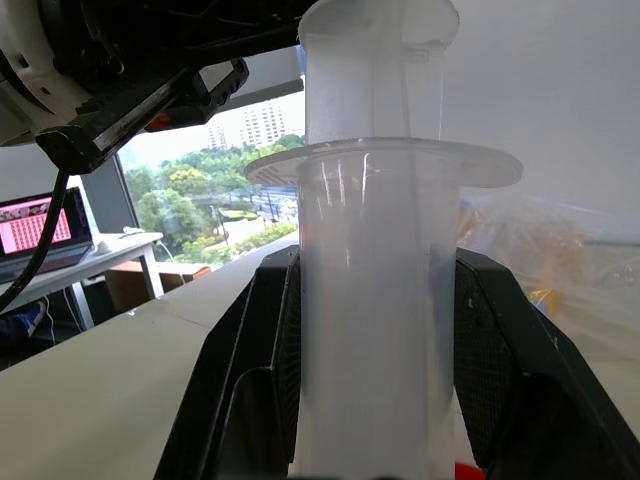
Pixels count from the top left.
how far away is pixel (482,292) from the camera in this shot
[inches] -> 2.8
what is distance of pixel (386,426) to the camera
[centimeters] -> 7.8
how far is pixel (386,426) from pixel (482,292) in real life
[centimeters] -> 3.2
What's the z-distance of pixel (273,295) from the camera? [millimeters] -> 77
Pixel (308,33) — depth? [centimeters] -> 9.5
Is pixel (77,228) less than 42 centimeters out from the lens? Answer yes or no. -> no
